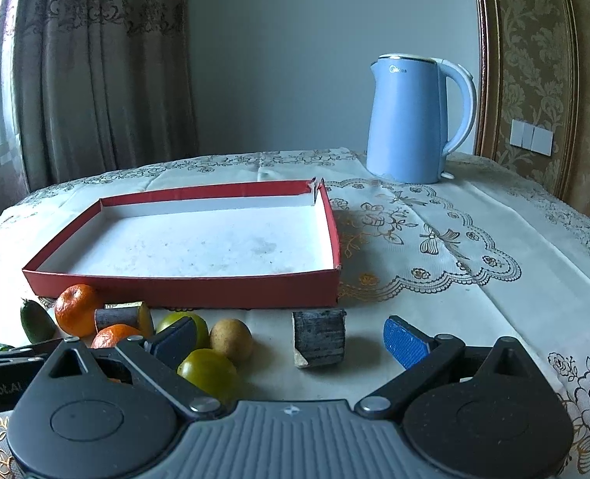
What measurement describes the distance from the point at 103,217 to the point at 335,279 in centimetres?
35.4

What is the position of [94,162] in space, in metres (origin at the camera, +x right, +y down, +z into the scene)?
(-0.692, -0.274, 0.805)

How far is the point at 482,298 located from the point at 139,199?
426 millimetres

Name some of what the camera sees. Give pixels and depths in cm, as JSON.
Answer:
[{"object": "blue kettle", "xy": [414, 120], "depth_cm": 43.7}, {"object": "brown fruit", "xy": [231, 339], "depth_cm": 16.5}, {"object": "dark chunk", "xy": [319, 337], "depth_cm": 15.9}, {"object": "empty red tray", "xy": [185, 292], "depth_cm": 20.3}, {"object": "green lime", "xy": [208, 370], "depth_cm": 13.9}]

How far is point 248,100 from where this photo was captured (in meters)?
1.171

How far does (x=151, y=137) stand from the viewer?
1.114 metres

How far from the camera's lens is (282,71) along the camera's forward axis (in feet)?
3.556

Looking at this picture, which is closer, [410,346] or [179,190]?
[410,346]

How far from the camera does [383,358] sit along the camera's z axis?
0.175 metres

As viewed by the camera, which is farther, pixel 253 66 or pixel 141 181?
pixel 253 66

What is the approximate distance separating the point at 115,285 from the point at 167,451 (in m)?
0.199

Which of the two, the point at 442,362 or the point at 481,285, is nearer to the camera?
the point at 442,362

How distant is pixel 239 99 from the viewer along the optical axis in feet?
3.860

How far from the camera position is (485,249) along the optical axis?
0.289m

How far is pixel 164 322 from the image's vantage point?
0.547 ft

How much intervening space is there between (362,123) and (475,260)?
3.266ft

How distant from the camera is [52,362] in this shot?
59 millimetres

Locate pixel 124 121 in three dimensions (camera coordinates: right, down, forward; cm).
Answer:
(-63.3, -44.8, 88.6)
